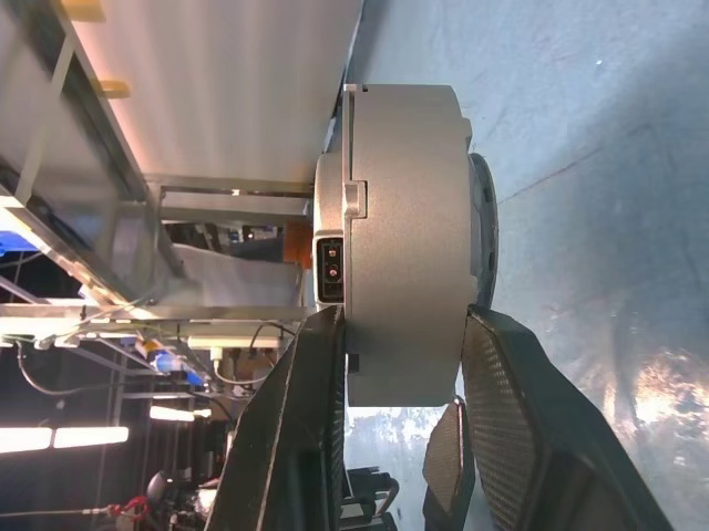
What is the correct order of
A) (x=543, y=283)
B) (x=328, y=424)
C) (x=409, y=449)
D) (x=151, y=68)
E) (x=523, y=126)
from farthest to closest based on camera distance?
(x=151, y=68)
(x=409, y=449)
(x=523, y=126)
(x=543, y=283)
(x=328, y=424)

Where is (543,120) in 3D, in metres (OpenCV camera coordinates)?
(0.095, -0.072, 0.214)

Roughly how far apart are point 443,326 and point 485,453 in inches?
0.99

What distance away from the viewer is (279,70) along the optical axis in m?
0.844

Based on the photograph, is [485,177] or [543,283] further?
[543,283]

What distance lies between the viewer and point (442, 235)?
0.292ft

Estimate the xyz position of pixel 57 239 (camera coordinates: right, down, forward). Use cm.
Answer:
(-38.9, -3.6, 58.2)

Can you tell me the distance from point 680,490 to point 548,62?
18.6 centimetres

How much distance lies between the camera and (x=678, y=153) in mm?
137

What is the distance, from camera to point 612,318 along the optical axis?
0.158 metres

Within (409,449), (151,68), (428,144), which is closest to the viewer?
(428,144)

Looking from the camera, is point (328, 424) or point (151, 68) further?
point (151, 68)

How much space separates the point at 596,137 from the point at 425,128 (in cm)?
11.7

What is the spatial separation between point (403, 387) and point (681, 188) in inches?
4.34

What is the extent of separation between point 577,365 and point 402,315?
12.0 cm

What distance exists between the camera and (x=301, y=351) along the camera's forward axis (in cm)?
7.7

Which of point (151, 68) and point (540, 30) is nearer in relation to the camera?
point (540, 30)

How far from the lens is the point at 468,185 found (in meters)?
0.092

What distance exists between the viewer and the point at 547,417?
0.206 feet

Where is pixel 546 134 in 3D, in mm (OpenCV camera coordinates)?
(95, -63, 210)

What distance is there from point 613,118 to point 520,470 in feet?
0.507

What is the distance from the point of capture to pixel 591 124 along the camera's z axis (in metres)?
0.180

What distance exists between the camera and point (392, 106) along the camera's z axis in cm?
10.0
